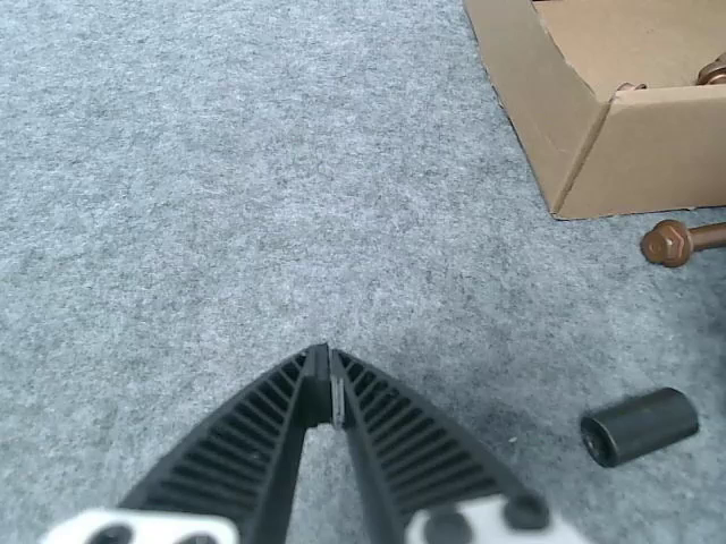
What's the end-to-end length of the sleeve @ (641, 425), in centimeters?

3.8 cm

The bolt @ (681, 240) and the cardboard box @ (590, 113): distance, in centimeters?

6.8 cm

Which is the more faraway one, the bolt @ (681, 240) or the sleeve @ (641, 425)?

The bolt

